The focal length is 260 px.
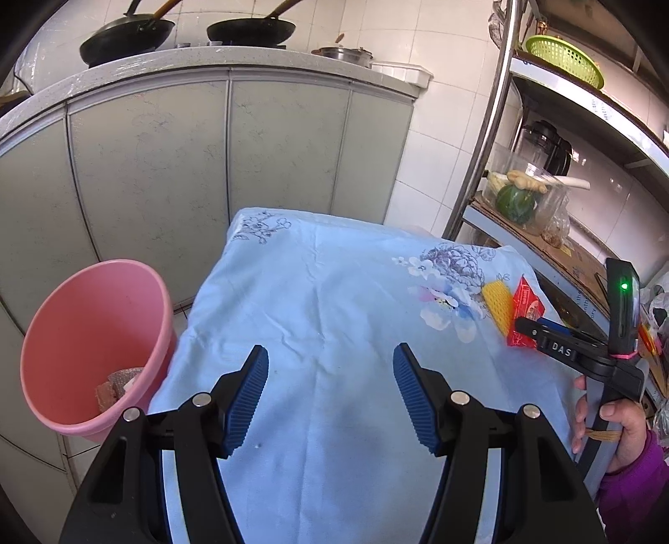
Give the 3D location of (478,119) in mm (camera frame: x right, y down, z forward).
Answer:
(541, -609, 698)

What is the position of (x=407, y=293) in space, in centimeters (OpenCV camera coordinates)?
(8.9, 1.1, 29.9)

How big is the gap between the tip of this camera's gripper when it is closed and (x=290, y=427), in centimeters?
8.5

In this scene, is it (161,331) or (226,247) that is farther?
(226,247)

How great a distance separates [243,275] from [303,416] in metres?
0.164

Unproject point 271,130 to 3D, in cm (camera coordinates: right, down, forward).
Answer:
(-16.5, -41.5, 59.8)

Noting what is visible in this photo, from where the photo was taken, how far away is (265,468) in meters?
0.139

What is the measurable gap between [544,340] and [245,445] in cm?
27.2

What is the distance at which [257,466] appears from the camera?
139 millimetres

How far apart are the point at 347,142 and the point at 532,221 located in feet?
2.083

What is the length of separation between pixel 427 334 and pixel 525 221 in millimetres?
445

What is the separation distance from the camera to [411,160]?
1.005 m

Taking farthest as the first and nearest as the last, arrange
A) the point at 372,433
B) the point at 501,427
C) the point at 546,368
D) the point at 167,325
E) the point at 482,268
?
the point at 482,268 → the point at 546,368 → the point at 167,325 → the point at 372,433 → the point at 501,427

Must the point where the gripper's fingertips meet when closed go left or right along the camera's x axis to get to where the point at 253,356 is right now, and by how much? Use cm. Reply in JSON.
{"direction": "left", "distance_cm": 3.4}

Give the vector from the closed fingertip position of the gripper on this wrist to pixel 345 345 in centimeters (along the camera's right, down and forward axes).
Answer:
(1.2, 2.2, 10.2)

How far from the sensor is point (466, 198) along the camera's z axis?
20.75 inches

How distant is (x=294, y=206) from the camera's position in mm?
832

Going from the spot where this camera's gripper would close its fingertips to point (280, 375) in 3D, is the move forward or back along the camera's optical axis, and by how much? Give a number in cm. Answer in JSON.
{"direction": "forward", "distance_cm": 6.8}

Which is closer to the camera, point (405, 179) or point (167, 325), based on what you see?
point (167, 325)

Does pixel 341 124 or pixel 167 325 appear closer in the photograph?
pixel 167 325

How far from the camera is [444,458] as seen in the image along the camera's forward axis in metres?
0.157

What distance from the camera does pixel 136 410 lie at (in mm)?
61

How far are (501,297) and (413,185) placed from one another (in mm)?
907

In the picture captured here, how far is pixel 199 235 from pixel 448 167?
94.1 centimetres

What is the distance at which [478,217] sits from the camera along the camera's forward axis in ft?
1.700

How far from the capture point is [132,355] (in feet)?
1.020

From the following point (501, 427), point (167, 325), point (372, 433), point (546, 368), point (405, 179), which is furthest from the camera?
point (405, 179)
